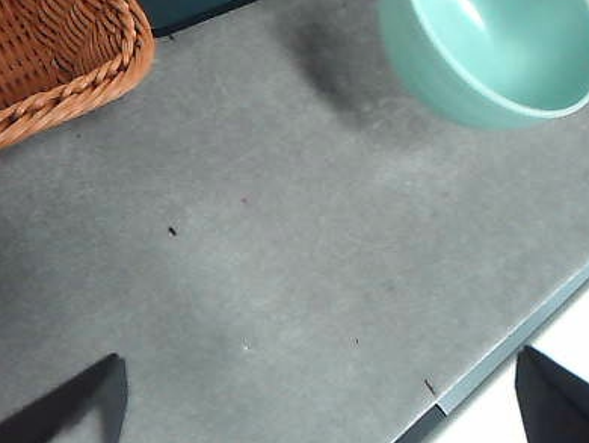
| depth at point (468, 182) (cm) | 42 |
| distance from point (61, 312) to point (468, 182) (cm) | 25 |
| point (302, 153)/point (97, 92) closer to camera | point (97, 92) |
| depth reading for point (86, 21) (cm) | 34 |
